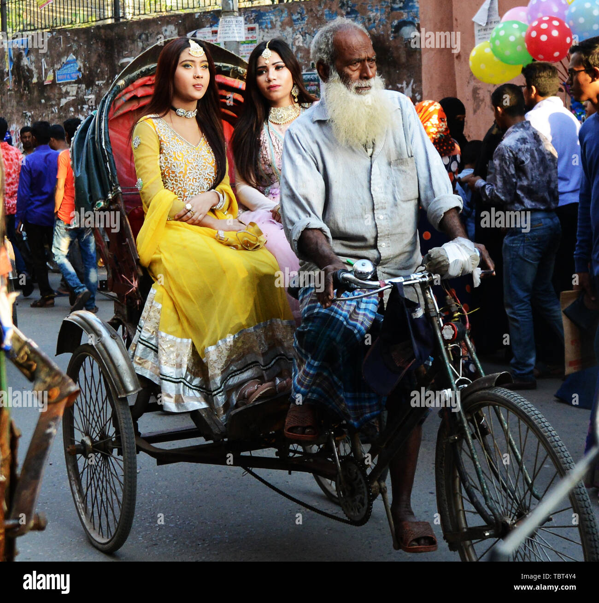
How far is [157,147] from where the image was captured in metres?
4.08

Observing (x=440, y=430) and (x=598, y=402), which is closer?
(x=598, y=402)

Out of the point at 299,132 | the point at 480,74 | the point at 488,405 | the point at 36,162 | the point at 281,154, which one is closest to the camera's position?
the point at 488,405

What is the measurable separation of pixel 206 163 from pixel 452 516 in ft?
7.17

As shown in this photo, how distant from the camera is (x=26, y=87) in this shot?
56.6ft

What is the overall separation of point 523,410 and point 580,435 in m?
2.75

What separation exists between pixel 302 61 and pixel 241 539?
11390mm

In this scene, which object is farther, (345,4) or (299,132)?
(345,4)

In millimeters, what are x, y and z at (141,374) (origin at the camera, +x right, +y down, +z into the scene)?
(-679, 316, 3697)

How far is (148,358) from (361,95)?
1.44 meters

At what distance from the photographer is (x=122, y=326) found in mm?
5250

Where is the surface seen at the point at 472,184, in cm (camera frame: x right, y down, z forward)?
(129, -88, 643)

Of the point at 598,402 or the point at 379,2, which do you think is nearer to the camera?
the point at 598,402

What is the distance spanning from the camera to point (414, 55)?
42.7 ft

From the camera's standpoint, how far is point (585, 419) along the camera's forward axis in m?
5.38

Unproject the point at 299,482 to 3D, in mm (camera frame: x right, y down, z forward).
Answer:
(-1, 949, 4508)

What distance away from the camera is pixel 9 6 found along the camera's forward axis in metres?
18.3

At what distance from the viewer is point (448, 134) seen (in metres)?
5.80

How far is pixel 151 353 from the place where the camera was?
3721mm

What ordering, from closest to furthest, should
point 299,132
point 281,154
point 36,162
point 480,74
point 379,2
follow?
point 299,132 < point 281,154 < point 480,74 < point 36,162 < point 379,2

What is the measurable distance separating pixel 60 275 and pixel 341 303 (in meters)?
11.4

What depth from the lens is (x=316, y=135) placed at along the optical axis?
11.0 feet
